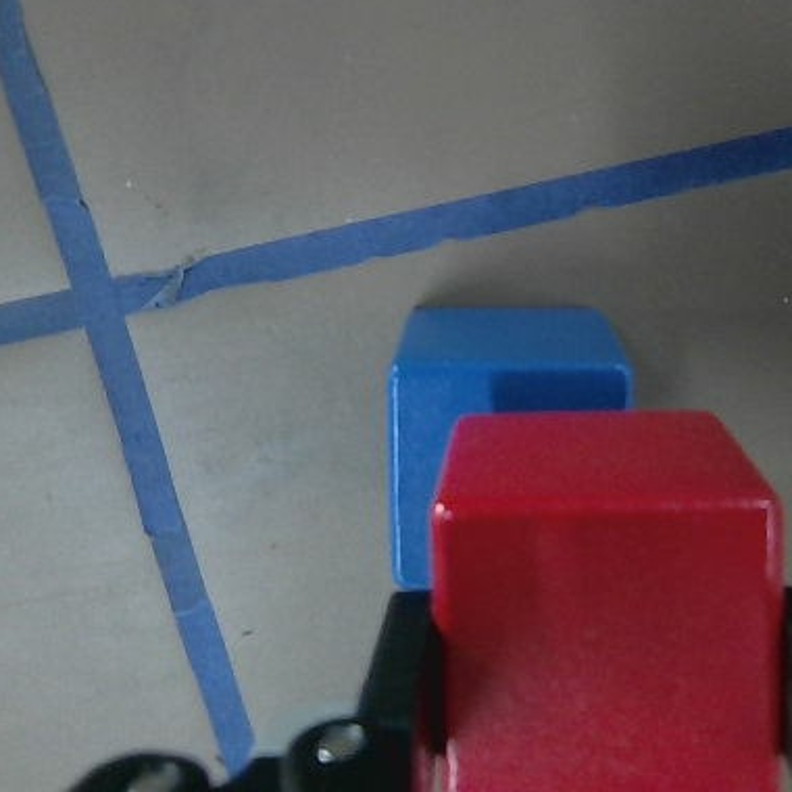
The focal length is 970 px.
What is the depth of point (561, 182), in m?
0.23
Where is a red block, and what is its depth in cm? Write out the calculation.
Pixel: (611, 592)
Opposite edges: (434, 602), (782, 602)
Span in pixels = 782 - 434 = 348 px
True span ≈ 5.1 cm
Depth = focal length * true span / span in pixels = 970 * 5.1 / 348 = 14.2 cm
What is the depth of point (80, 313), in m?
0.23
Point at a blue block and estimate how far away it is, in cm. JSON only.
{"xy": [463, 363], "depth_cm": 19.4}
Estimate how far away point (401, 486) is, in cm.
19.7
